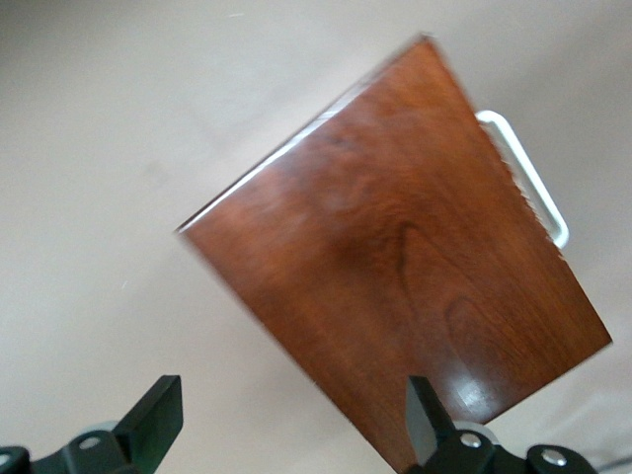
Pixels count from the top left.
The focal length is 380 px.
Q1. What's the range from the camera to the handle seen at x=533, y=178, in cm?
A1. 38.3 centimeters

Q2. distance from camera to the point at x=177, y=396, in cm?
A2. 14.5 centimeters

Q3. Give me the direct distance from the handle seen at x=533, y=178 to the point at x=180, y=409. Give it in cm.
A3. 38.0 centimeters

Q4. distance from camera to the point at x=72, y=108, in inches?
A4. 19.0 inches

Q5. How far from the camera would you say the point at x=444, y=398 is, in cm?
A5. 37.8 centimeters

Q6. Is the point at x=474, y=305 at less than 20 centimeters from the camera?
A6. no

